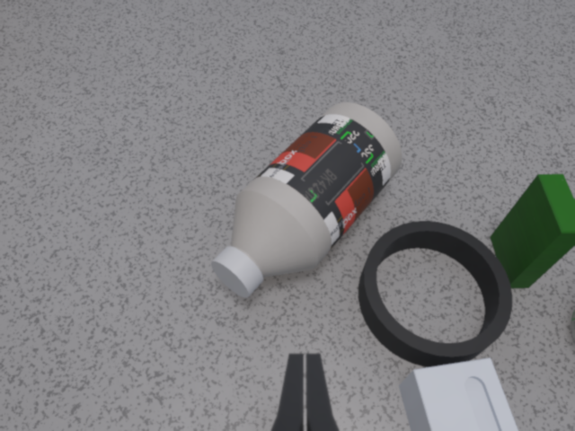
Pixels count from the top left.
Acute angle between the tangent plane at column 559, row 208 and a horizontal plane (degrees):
1 deg
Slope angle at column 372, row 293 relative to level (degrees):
1 deg
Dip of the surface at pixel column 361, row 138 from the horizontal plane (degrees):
18 deg
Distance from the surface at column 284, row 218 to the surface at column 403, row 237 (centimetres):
9.2 cm
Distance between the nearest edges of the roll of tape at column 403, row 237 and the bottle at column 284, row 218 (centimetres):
1.9 cm
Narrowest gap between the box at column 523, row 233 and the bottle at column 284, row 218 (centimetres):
7.7 cm
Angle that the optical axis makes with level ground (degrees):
57 deg
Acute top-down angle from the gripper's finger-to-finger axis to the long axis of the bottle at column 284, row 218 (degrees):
52 deg
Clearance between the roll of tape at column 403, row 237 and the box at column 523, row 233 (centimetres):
0.9 cm
